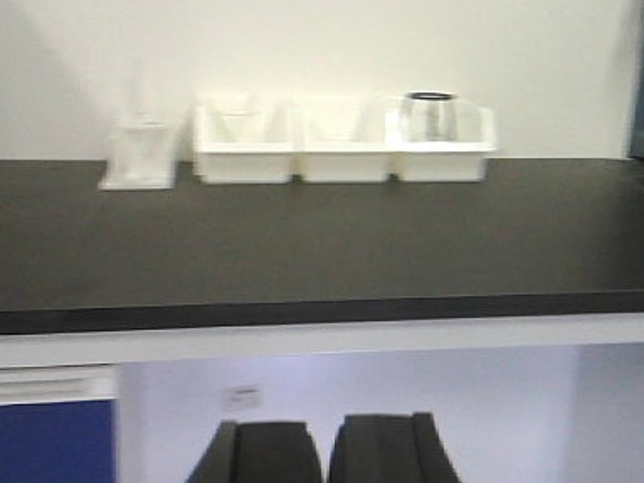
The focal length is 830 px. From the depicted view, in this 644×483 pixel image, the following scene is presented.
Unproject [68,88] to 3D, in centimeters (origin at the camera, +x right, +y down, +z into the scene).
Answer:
(-43.0, -25.9, 142.0)

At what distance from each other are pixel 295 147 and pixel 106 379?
57.4cm

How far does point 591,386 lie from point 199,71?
32.37 inches

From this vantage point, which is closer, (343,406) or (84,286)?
(84,286)

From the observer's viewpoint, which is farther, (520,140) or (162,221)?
(520,140)

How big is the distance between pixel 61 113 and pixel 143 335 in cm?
77.4

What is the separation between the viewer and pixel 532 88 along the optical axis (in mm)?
1535

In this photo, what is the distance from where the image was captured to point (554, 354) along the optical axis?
4.150 feet

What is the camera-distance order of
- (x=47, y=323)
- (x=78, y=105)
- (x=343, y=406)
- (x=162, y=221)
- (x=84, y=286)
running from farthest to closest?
(x=78, y=105) → (x=343, y=406) → (x=162, y=221) → (x=84, y=286) → (x=47, y=323)

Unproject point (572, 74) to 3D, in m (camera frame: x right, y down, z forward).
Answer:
(0.459, -0.305, 1.538)

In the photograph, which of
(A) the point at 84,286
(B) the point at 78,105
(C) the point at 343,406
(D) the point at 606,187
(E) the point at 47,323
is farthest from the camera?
(B) the point at 78,105

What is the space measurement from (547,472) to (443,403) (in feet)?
0.741

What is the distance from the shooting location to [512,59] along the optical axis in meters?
1.514

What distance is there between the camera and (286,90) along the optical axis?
57.98 inches

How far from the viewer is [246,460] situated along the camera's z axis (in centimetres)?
10.8

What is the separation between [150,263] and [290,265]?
0.150m

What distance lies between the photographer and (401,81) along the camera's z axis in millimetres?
1497

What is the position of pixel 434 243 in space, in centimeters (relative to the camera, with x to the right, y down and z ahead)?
(13.4, 0.2, 98.6)

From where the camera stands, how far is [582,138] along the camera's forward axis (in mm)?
1575

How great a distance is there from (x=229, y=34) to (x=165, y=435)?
2.226ft

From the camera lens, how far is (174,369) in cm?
117.4

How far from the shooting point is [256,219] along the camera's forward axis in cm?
107.3
